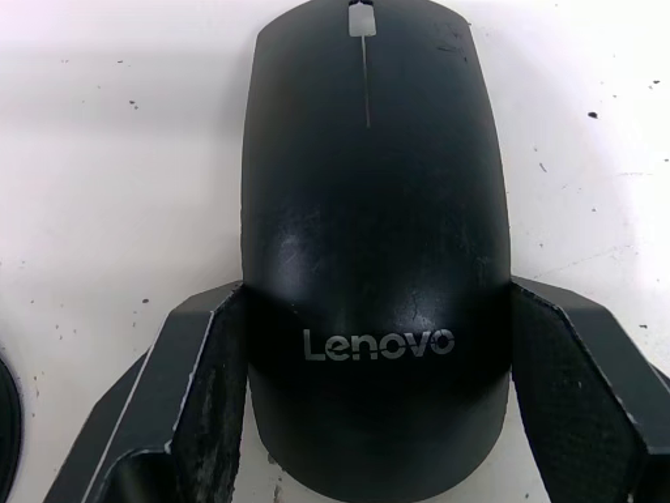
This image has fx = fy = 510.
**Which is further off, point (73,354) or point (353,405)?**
Point (73,354).

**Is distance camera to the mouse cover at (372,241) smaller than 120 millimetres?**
Yes.

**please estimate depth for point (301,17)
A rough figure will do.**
About 113 millimetres.

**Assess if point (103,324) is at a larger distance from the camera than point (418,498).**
Yes.

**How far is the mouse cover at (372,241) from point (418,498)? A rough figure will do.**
About 46 millimetres.

